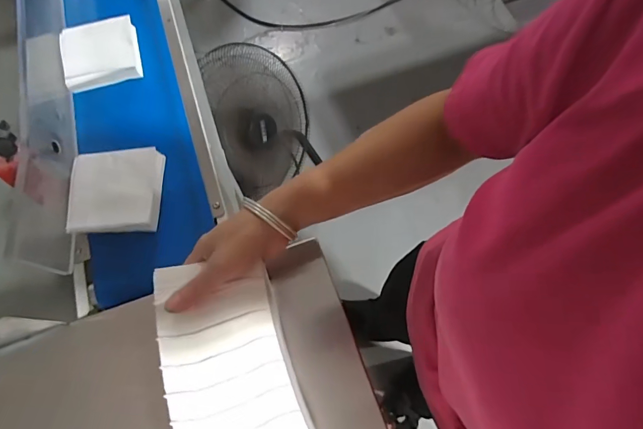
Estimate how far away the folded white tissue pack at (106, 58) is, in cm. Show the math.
Opposite edges: (61, 63), (138, 45)
Real size ≈ 11.8 cm
Size in pixels = sqrt((138 - 61)^2 + (63 - 45)^2) = 79 px
Focal length ≈ 390 px
Depth = focal length * real size / size in pixels = 390 * 11.8 / 79 = 58.3 cm
